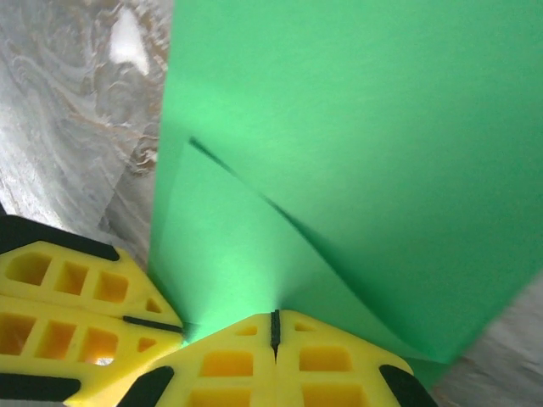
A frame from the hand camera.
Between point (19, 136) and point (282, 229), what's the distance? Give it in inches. 6.9 inches
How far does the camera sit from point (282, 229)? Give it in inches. 3.4 inches
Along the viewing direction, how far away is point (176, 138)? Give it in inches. 4.0 inches
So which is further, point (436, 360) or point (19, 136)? Point (19, 136)
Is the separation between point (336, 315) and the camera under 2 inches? No
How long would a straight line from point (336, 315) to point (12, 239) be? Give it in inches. 4.0 inches
